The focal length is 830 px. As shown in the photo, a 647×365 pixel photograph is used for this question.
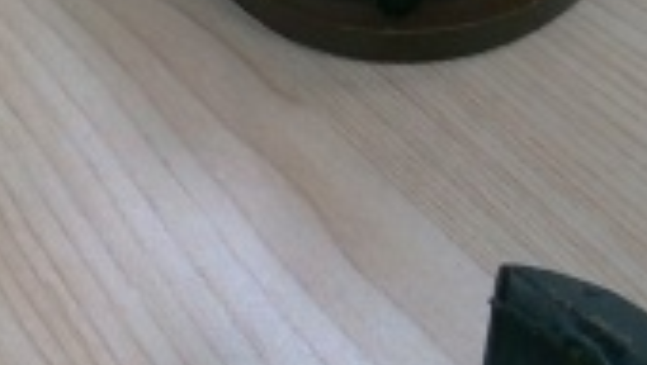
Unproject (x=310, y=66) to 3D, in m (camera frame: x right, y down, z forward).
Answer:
(-0.004, -0.028, 0.208)

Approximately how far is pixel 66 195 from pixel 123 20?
0.05 metres

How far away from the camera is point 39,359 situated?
165mm

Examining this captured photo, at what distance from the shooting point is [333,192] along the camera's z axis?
189 mm

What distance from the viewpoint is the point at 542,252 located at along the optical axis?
0.18 m

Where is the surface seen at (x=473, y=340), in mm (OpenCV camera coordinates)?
(29, 32, 173)

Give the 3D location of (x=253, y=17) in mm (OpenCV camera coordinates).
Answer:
(-19, -41, 214)

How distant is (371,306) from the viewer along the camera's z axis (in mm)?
175

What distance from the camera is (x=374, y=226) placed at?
185 mm

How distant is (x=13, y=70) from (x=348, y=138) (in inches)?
3.40

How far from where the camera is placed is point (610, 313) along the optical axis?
9.3 cm

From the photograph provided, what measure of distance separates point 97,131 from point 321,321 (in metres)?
0.07

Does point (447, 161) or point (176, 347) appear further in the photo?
point (447, 161)

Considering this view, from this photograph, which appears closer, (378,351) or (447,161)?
(378,351)

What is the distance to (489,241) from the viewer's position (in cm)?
18.4

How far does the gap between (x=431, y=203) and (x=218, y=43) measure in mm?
67

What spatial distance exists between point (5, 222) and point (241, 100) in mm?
63

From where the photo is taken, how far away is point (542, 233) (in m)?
0.19

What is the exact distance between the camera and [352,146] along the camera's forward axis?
0.20 metres

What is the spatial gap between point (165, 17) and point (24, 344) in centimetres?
9.4
